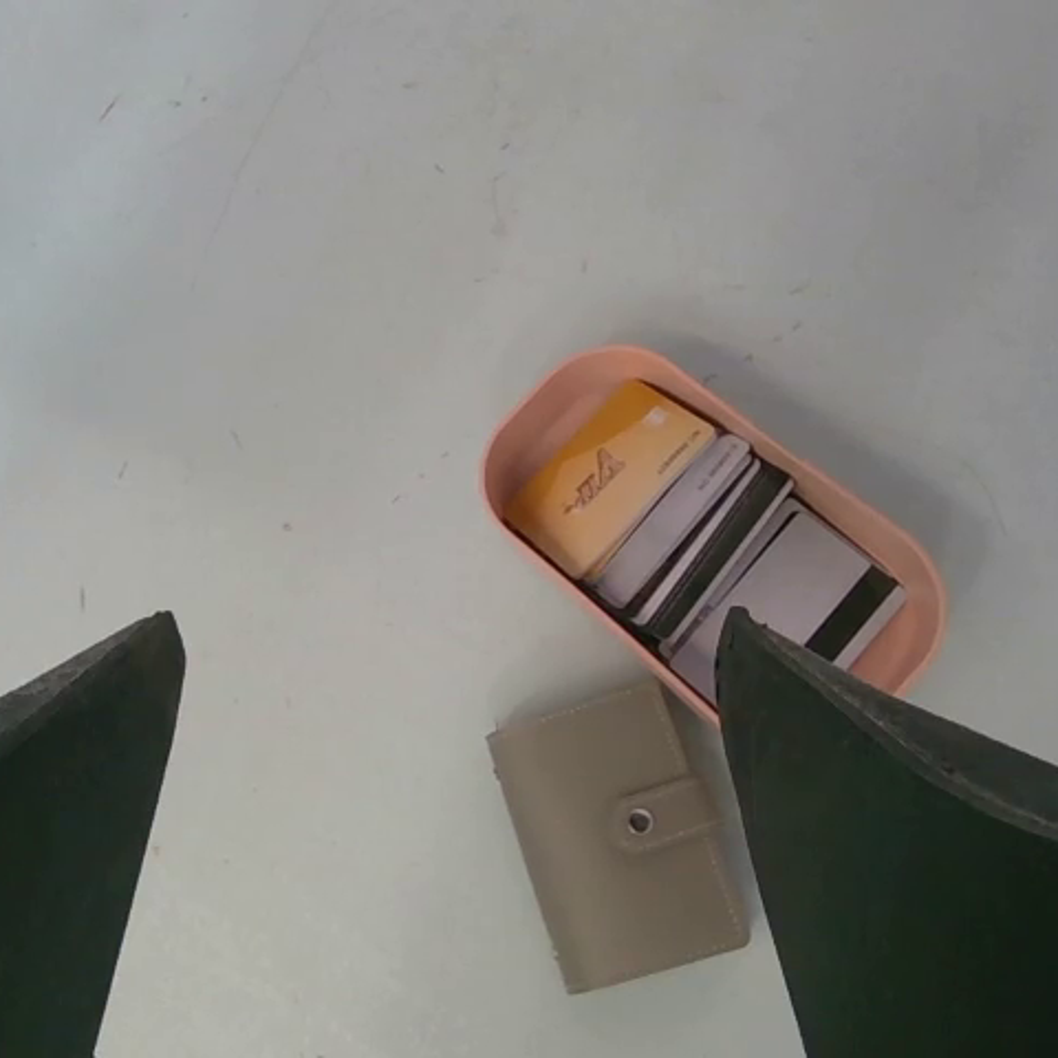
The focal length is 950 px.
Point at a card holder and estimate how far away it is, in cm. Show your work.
Location: (613, 805)
Edges: (579, 705), (663, 968)
Apparent size = √((663 − 579)² + (968 − 705)²) = 276 px
Real size ≈ 10.0 cm
Distance = focal length × real size ÷ apparent size = 950 × 10.0 ÷ 276 = 34.4 cm
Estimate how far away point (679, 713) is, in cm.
38.9
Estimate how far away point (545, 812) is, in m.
0.38
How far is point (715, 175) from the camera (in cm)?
47.0
